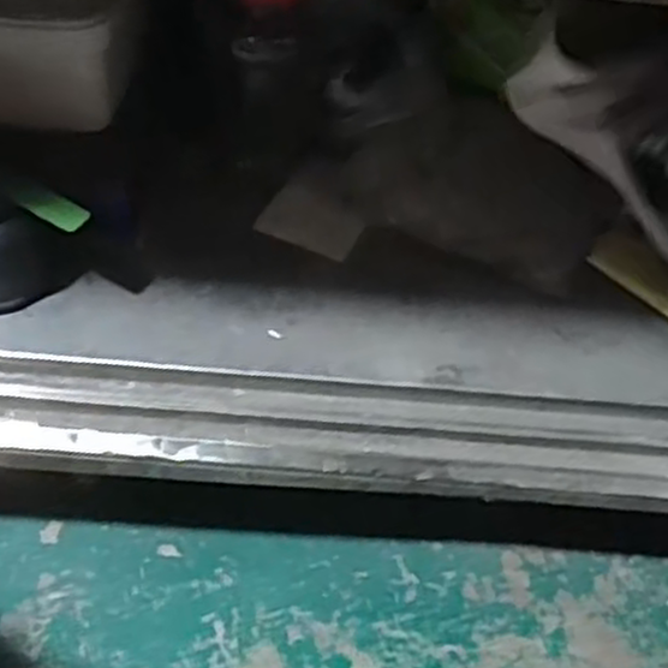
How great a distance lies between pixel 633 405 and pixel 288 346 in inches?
8.77

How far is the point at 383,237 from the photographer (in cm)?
63.4

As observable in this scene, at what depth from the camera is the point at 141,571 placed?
0.654 metres

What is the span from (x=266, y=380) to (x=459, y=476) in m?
0.133

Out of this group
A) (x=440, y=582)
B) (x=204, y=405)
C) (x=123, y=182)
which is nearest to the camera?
(x=204, y=405)

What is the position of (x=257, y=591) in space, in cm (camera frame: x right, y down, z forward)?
(-5.5, 18.3, 65.4)

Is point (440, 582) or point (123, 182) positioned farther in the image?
point (440, 582)

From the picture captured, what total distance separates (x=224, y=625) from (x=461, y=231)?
32.1 centimetres

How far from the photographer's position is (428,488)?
0.564m

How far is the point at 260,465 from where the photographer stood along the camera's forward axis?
0.545m

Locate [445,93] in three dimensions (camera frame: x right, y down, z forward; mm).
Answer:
(79, -172, 636)

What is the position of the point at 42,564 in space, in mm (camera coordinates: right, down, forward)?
(-209, 164, 649)

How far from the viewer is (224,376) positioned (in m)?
0.568

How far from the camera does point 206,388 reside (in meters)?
0.565

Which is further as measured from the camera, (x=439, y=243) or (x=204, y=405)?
(x=439, y=243)

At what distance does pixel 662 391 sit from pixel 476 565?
19.8cm

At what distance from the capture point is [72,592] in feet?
2.098

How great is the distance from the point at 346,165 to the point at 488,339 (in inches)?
6.27

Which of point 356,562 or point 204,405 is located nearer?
point 204,405

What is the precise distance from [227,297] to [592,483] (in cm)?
26.1

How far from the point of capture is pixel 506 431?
586 millimetres

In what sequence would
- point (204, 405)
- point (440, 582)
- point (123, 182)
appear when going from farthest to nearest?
point (440, 582) → point (123, 182) → point (204, 405)

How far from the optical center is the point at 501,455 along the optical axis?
1.899 ft
